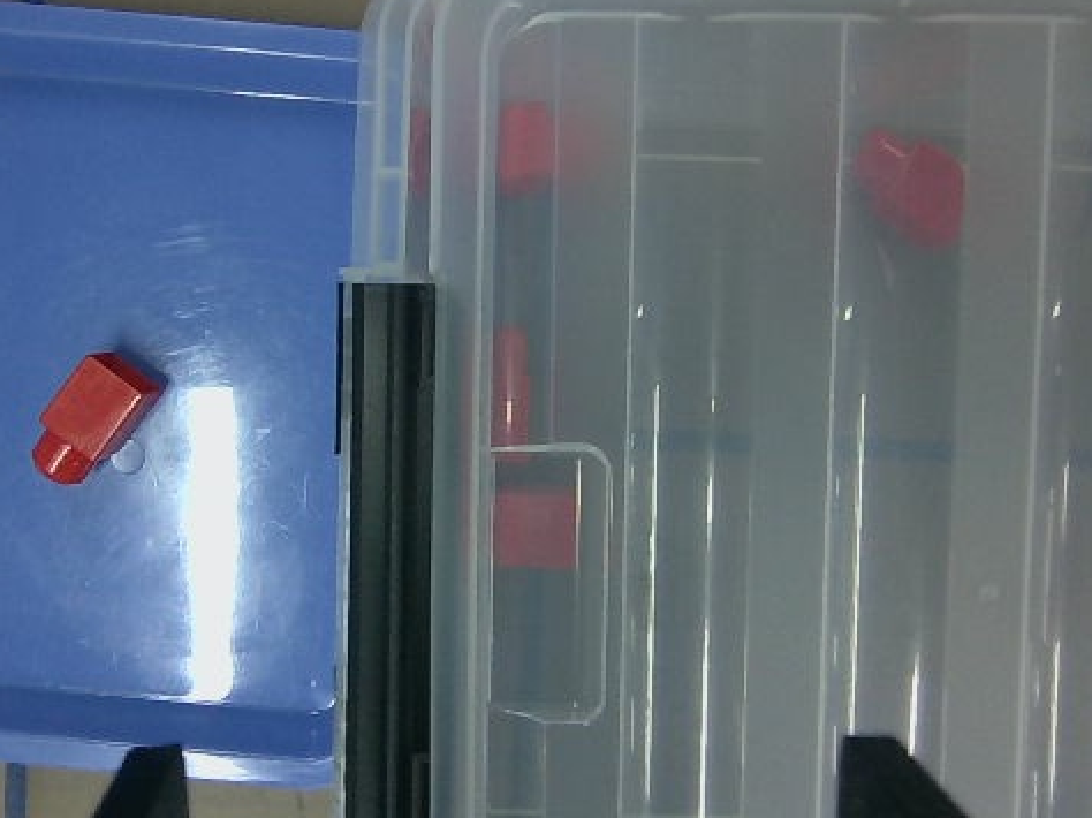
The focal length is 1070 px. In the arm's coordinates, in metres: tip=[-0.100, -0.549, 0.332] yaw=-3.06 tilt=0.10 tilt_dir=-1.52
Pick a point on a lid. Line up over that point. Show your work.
Lid: at (65, 185)
Spot straight below the gripper: (468, 564)
Error right in the picture ≈ -0.172 m
Error up in the picture ≈ 0.143 m
Picture right, in the arm's axes = (cos(yaw), sin(yaw)) = (cos(-3.06), sin(-3.06)) = (-0.997, -0.082)
Picture up, in the arm's axes = (-sin(yaw), cos(yaw)) = (0.082, -0.997)
Move = error right · picture right + error up · picture up = -0.172 · (-0.997, -0.082) + 0.143 · (0.082, -0.997) = (0.183, -0.128) m
Goal = tip + move = (-0.100, -0.549) + (0.183, -0.128) = (0.083, -0.677) m
Length of the move = √(0.183² + (-0.128)²) = 0.223 m
Lined up already (within 0.02 m)? 0.223 ≥ 0.02, so no
